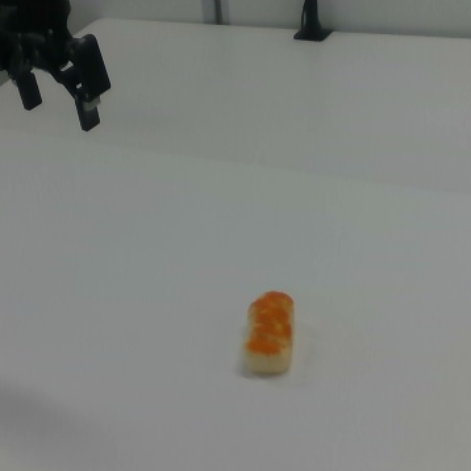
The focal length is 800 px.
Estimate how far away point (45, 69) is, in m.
0.810
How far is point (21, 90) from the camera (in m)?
0.863
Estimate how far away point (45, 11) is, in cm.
75.5
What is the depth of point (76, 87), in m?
0.795
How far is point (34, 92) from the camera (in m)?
0.879
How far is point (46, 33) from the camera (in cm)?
77.5
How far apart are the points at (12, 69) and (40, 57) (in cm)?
7.1
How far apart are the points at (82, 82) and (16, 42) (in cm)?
8.5
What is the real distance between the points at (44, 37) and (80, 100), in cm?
7.2
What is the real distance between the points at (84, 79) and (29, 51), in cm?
7.8
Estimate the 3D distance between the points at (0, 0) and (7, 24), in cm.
2.4
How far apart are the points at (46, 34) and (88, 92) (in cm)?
6.9
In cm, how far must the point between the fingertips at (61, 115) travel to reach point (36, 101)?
4.3
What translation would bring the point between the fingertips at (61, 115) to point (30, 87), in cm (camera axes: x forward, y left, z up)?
1.2, 3.5, 3.1
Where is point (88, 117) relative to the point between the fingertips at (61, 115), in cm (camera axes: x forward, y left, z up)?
-4.3, -3.6, -0.7
